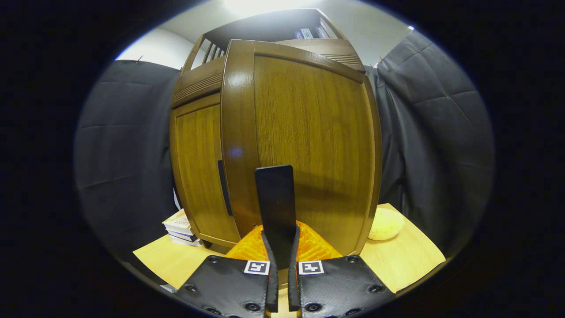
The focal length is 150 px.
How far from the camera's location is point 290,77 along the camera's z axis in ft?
0.529

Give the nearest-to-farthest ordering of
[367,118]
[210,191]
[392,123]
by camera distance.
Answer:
[367,118] < [210,191] < [392,123]

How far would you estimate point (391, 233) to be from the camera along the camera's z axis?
348 mm

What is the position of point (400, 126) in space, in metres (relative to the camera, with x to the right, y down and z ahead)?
(0.827, -0.289, 0.727)

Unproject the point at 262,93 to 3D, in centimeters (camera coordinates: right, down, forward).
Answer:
(-2.6, -9.3, 15.1)

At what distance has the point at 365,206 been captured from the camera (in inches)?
9.73

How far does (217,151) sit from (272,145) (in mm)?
202

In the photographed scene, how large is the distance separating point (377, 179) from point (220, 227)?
43.1cm

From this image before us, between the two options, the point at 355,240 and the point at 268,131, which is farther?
the point at 355,240

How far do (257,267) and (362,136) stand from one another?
0.843ft

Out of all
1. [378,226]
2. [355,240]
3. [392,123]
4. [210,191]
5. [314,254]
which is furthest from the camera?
[392,123]

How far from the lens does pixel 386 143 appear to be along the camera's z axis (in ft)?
2.842

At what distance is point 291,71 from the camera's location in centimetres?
16.0

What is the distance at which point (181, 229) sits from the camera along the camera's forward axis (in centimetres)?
39.6

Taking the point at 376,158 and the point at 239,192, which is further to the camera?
the point at 376,158

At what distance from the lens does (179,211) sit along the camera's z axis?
1.749 ft

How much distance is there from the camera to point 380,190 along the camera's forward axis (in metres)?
0.935

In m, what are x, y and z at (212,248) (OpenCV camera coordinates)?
(-0.291, 0.400, 0.421)

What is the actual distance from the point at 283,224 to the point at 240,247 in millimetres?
47

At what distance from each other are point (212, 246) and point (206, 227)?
0.590ft

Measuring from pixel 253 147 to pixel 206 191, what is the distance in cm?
27.2

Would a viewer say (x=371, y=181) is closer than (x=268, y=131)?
No

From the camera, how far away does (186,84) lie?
0.287m
